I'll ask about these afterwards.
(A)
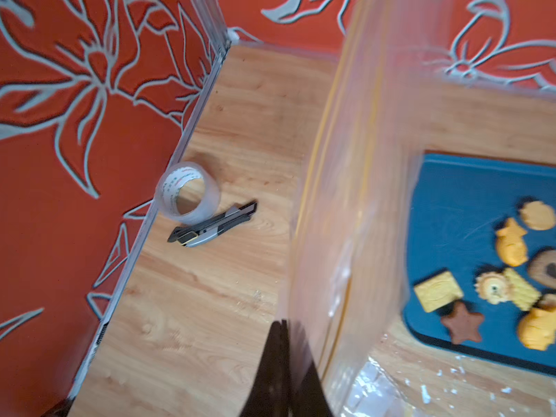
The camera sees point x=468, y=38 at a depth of 14.3 in.
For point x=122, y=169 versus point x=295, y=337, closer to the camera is point x=295, y=337.
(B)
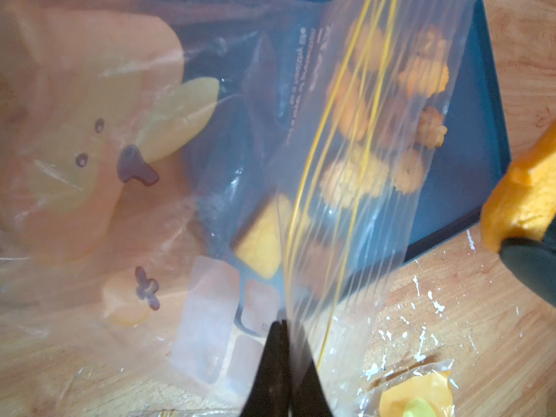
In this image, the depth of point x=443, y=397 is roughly 10.1 in.
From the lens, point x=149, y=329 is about 6.4 in away.
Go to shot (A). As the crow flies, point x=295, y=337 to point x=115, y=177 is 16.5 in.
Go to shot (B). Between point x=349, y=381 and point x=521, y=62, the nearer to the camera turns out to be point x=349, y=381.
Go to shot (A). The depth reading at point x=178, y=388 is 13.9 in.
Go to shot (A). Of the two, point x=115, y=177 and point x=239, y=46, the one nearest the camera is point x=115, y=177.
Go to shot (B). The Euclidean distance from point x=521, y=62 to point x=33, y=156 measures 22.2 in.
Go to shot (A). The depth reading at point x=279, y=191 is 16.0 in.
